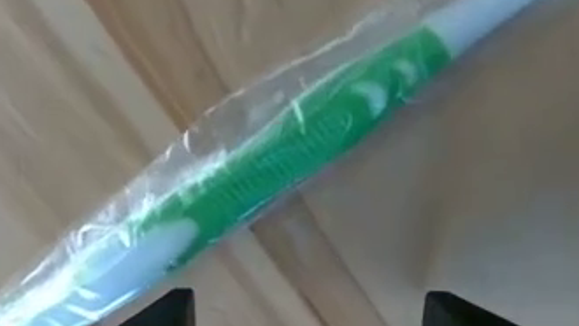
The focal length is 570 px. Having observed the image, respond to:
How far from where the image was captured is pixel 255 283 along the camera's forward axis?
0.379 ft

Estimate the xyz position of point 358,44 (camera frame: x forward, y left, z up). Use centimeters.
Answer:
(9.3, -1.1, 1.8)

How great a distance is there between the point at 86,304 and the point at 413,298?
6.7 centimetres

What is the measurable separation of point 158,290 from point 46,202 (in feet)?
0.096

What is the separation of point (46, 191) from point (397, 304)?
0.242 ft

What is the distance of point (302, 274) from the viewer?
0.372 ft

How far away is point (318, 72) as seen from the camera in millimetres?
95

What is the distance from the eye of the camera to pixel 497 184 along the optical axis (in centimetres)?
10.2

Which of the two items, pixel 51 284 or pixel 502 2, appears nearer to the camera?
pixel 502 2

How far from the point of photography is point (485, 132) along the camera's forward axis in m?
0.098

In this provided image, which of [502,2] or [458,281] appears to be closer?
[502,2]

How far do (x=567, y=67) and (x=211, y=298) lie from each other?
3.08 inches

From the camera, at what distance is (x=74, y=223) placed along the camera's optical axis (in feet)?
0.365

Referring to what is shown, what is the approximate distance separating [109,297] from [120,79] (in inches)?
1.74

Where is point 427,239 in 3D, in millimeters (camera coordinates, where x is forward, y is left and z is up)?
(108, -26, -15)

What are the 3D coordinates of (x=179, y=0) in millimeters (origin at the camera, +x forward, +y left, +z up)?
(92, 17, 25)

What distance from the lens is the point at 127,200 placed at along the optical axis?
10.8 centimetres

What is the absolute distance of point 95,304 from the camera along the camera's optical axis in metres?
0.113

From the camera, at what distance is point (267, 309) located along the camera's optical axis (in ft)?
0.388
